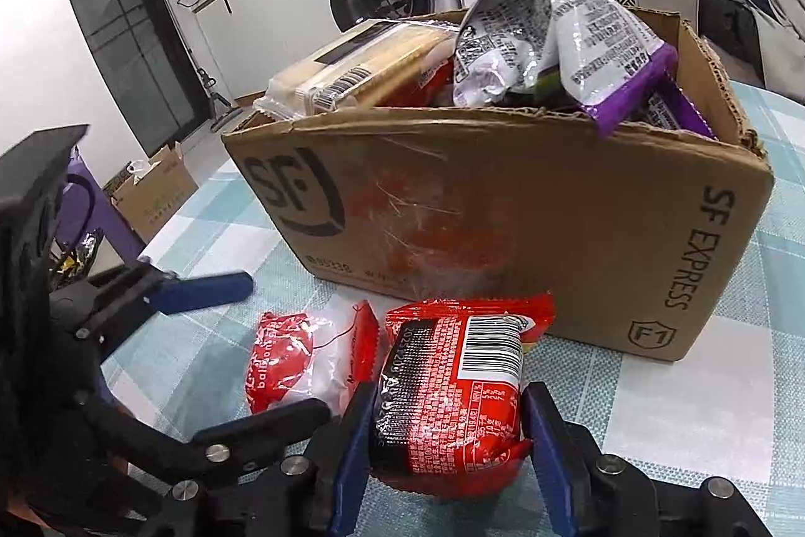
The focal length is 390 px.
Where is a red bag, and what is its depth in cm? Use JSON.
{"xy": [444, 437], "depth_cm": 9.9}
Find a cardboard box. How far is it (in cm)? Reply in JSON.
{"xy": [636, 225], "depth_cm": 10.2}
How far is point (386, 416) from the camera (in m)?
0.106
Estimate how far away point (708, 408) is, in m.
0.130
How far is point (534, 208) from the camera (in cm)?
11.4
